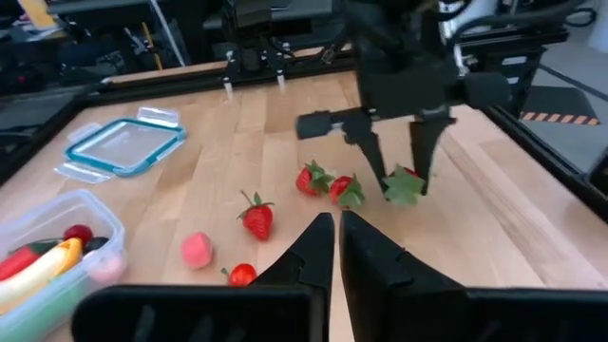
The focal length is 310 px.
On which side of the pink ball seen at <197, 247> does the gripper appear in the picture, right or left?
Right
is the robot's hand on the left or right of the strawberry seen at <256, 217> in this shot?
Right
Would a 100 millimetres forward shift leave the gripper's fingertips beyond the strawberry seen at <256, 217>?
Nope
